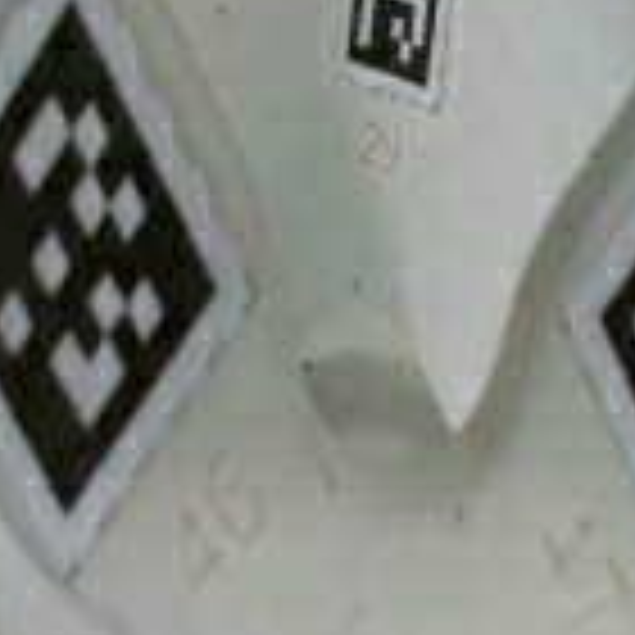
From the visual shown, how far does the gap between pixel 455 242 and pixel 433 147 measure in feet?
0.048

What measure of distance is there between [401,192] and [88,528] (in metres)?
0.119

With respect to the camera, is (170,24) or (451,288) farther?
(451,288)

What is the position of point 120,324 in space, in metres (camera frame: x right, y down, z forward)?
(-0.020, 0.000, 0.071)

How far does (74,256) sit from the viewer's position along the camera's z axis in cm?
7.1

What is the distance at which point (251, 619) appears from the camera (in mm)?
64

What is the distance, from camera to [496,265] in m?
0.181

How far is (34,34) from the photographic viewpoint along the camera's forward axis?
0.069m

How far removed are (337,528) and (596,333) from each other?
0.081 feet

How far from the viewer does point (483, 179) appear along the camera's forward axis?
0.179 meters

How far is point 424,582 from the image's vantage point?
64 mm

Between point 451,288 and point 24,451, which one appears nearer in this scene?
point 24,451

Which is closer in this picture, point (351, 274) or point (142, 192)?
point (142, 192)

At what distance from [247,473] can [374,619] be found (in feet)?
0.045

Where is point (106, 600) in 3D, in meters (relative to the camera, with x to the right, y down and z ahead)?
(-0.022, 0.016, 0.073)

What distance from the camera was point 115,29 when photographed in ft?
0.227

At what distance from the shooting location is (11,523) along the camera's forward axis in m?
0.073

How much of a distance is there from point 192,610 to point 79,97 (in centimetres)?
3.0

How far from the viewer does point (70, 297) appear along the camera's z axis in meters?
0.071

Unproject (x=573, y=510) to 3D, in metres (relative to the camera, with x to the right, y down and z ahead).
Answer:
(0.023, 0.010, 0.064)

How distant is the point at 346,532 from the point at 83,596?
0.028m
